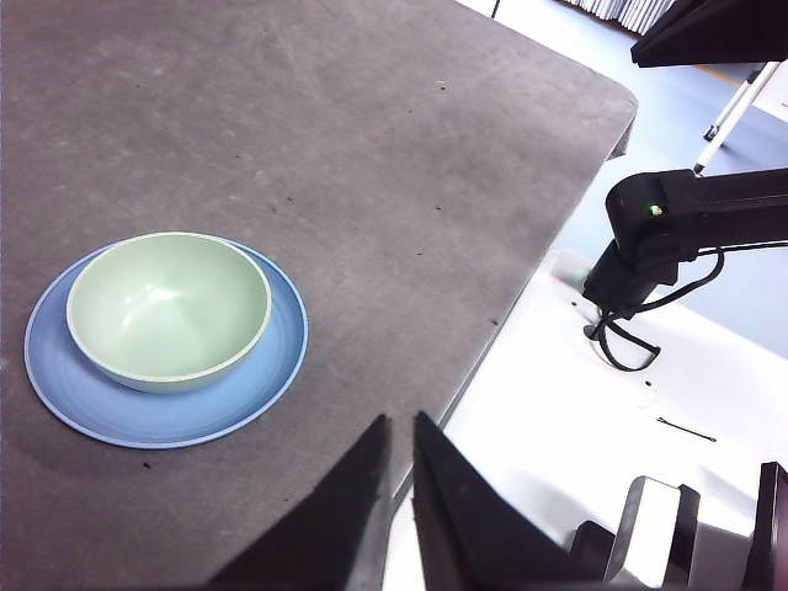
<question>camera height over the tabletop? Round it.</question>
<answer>16 inches</answer>
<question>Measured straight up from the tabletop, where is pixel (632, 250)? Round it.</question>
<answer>4 inches</answer>
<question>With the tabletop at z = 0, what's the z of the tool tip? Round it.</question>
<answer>12 inches</answer>
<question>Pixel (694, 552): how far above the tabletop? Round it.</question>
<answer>4 inches</answer>
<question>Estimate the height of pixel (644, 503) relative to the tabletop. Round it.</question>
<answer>4 inches</answer>
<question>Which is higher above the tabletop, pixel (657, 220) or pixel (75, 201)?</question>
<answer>pixel (657, 220)</answer>
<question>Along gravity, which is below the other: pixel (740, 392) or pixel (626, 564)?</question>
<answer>pixel (740, 392)</answer>
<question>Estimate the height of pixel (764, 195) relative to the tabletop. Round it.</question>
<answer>7 inches</answer>
